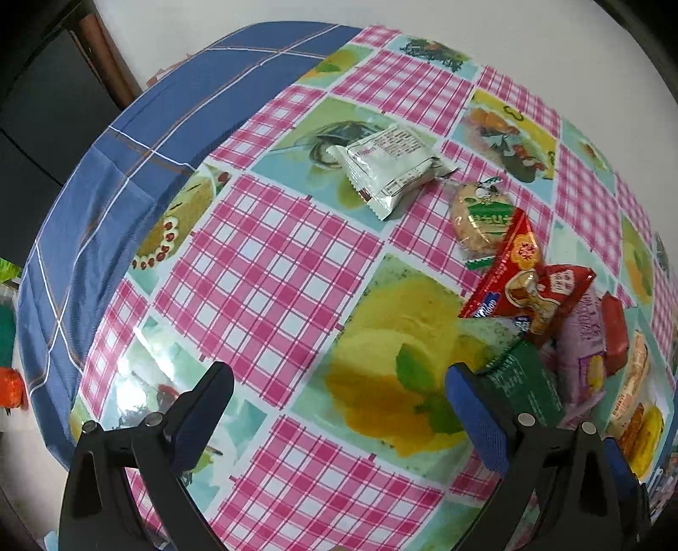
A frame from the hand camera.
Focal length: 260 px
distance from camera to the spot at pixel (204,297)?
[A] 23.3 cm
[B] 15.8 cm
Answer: [B]
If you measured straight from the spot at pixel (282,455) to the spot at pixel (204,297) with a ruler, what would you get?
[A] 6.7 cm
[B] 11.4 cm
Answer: [B]
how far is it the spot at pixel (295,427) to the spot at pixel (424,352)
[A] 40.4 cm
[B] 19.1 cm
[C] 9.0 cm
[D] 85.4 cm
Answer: [C]
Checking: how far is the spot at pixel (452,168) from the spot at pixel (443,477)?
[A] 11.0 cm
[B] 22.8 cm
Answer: [B]
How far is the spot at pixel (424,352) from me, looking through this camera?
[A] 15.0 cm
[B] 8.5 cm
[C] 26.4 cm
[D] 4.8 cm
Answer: [A]
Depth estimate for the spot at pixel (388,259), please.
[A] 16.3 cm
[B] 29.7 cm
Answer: [A]
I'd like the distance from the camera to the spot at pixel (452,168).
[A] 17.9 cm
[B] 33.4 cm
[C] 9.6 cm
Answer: [A]
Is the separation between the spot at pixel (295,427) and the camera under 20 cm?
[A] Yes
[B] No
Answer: [A]
